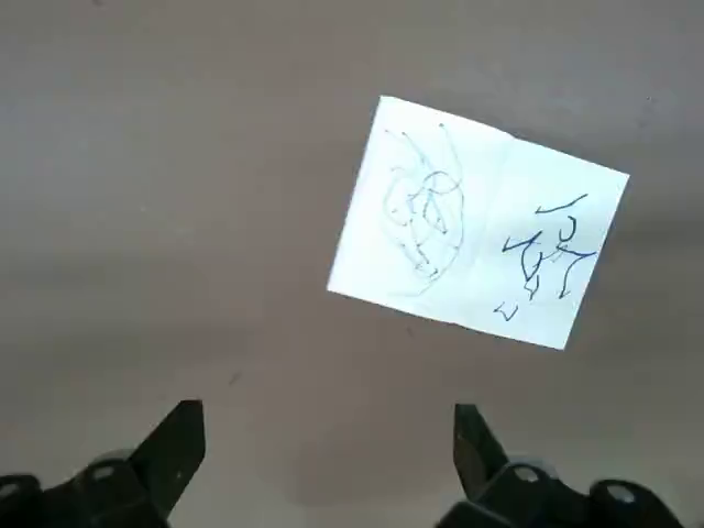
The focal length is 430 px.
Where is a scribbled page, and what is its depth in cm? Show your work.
Pixel: (475, 230)
Edges: (354, 191), (596, 262)
Apparent span = sqrt((596 - 354)^2 + (262 - 191)^2) = 252 px
True span ≈ 27.8 cm
Distance = focal length * true span / apparent span = 430 * 27.8 / 252 = 47.4 cm
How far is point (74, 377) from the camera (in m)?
0.47
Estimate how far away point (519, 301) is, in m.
0.47
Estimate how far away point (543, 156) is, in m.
0.44
